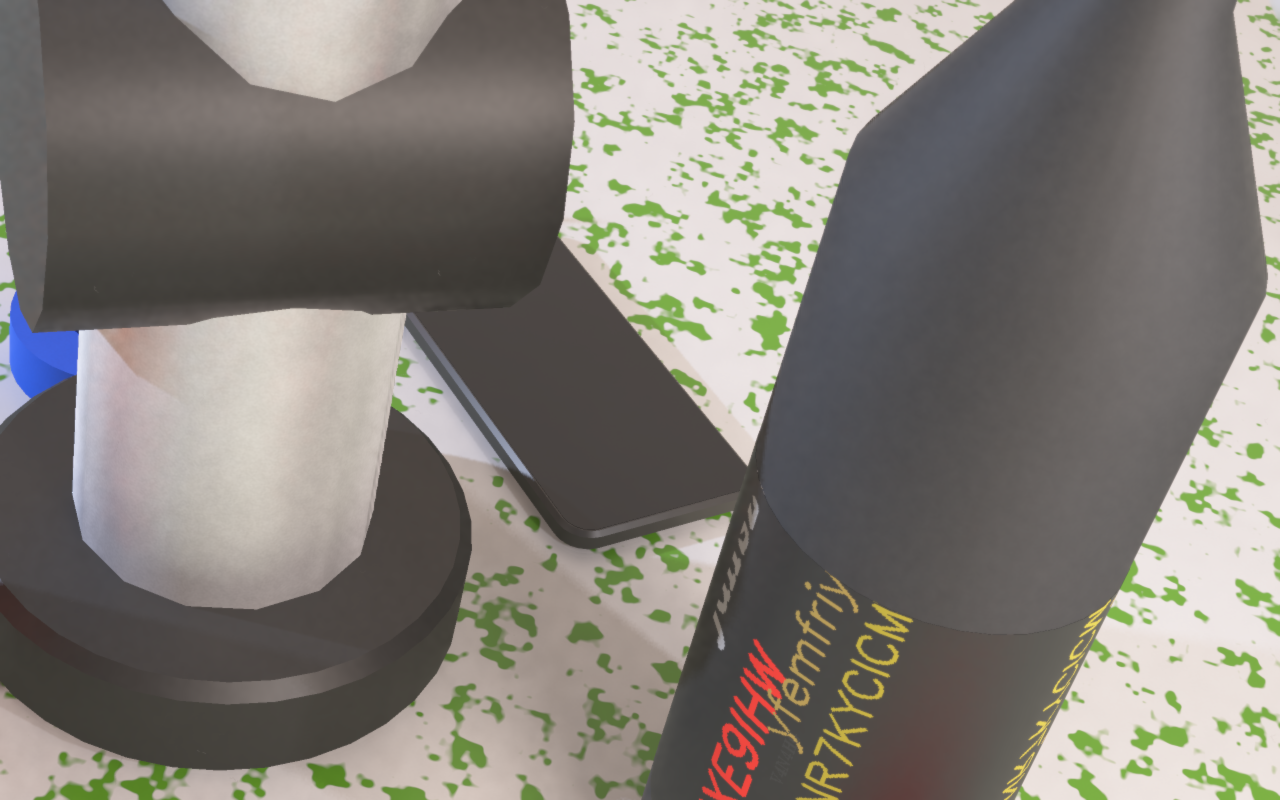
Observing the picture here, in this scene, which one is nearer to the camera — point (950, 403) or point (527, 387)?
point (950, 403)

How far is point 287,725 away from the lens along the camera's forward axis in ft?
1.82

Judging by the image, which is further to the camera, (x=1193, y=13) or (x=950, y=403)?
(x=950, y=403)

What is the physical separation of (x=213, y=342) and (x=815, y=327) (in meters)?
0.16

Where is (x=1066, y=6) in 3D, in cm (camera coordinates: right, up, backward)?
(7.8, 7.2, -38.4)

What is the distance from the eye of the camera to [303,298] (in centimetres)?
48.9

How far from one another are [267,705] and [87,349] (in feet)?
0.34

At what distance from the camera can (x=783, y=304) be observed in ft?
2.56

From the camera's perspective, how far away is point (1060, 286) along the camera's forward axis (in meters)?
0.39

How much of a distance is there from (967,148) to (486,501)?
30.5cm

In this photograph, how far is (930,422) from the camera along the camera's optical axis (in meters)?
0.41

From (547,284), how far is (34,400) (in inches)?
7.98

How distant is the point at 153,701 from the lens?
21.31 inches

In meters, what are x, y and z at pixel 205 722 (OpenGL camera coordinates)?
(-0.114, -0.084, -0.546)

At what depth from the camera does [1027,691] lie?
18.00 inches

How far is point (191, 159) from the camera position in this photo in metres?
0.45

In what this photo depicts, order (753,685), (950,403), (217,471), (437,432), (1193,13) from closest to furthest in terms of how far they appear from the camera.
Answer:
(1193,13), (950,403), (753,685), (217,471), (437,432)

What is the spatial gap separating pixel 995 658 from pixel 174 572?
227 millimetres

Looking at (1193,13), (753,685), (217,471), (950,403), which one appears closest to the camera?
(1193,13)

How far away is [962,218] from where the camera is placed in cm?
39.2

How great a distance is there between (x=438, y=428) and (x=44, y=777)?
18.7 centimetres

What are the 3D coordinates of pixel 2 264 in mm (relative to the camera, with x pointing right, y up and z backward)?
(-215, 46, -705)
